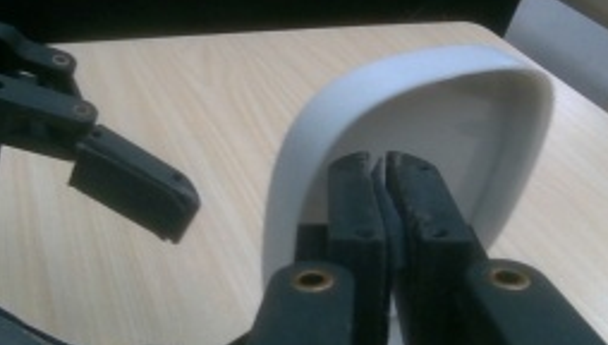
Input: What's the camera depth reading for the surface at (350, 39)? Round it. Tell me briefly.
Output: Estimated at 0.50 m.
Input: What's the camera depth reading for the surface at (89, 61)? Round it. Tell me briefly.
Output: Estimated at 0.40 m.
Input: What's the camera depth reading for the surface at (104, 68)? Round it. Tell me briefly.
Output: Estimated at 0.40 m.
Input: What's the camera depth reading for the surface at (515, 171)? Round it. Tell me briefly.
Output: Estimated at 0.14 m.
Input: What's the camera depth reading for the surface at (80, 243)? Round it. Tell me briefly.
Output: Estimated at 0.28 m.
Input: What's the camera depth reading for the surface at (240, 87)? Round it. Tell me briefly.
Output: Estimated at 0.41 m.
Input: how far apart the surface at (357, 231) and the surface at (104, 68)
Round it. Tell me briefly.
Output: That's roughly 0.37 m.
